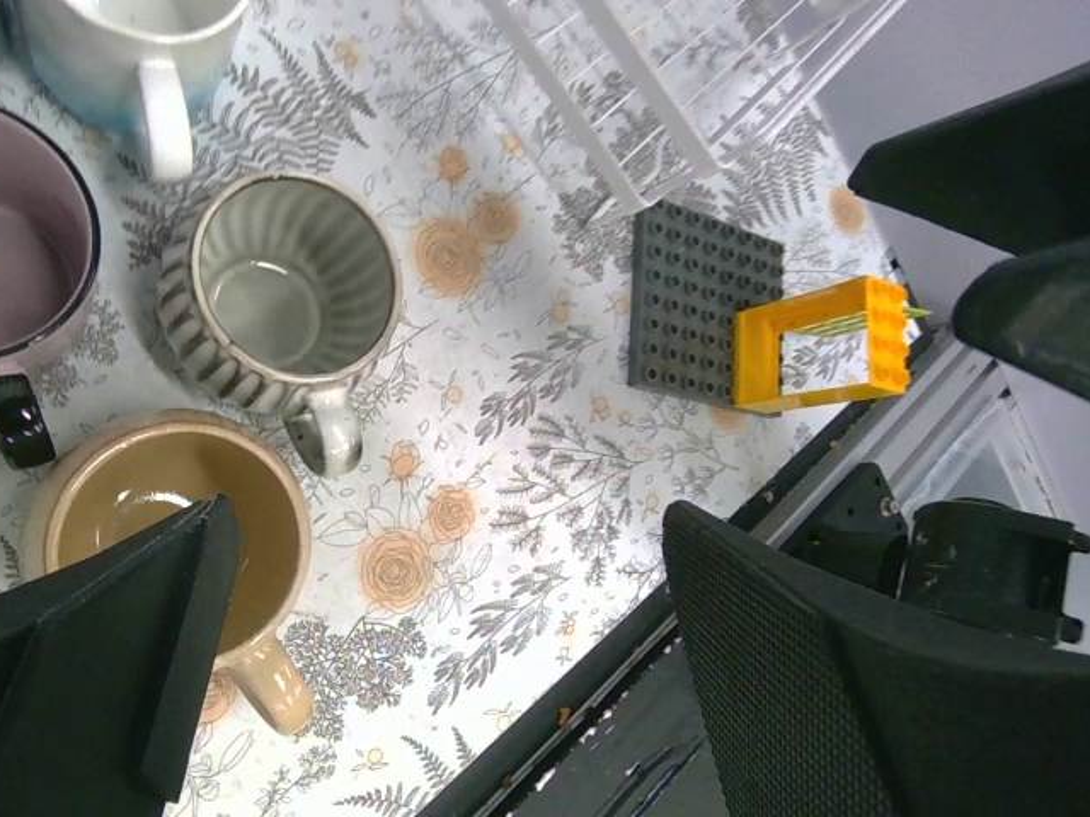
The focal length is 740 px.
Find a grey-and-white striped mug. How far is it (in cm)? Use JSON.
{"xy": [280, 288], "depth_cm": 36.1}
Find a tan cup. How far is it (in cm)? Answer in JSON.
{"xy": [159, 463], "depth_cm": 26.8}
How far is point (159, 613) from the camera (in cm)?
11.0
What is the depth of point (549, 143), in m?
0.451
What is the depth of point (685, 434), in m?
0.474
